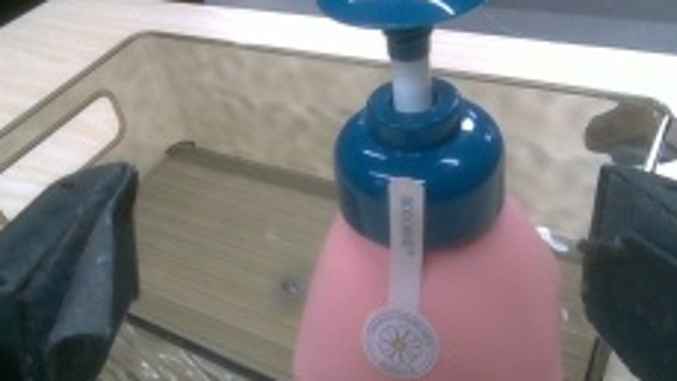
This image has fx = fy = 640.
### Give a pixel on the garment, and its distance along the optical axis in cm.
I can't spot any garment.

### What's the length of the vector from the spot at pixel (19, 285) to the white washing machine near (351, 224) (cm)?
I don't see any white washing machine in this image.

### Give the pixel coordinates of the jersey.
I can't spot any jersey.

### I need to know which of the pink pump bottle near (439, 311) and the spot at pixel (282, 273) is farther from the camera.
the spot at pixel (282, 273)

